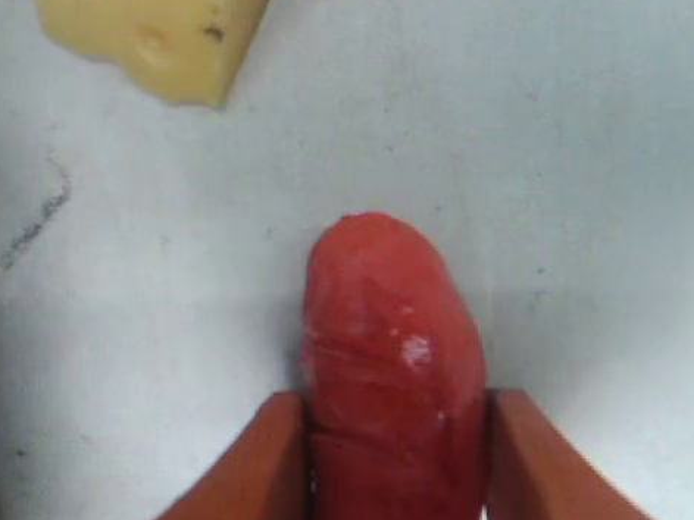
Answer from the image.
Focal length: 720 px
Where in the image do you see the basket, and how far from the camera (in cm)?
Basket not found.

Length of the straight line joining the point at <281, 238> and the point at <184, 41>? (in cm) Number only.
3.6

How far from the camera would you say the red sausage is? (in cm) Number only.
10.5

